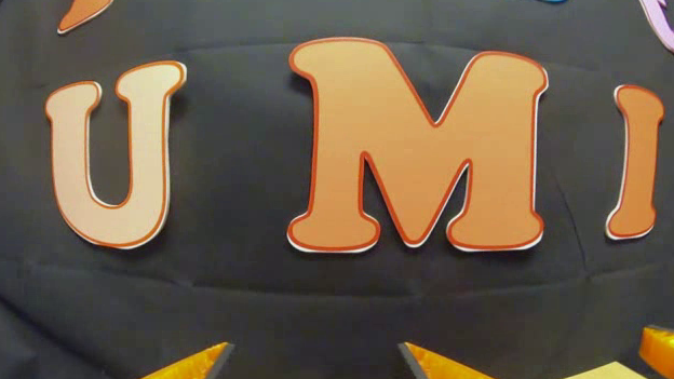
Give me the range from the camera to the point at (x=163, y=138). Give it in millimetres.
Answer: 458 mm from the camera.
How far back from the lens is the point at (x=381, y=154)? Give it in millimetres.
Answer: 447 mm.
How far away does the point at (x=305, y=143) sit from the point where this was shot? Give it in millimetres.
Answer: I'd say 456 mm.
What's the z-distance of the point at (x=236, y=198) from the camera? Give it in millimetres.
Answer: 462 mm from the camera.
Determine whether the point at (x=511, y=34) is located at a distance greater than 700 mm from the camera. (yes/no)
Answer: No
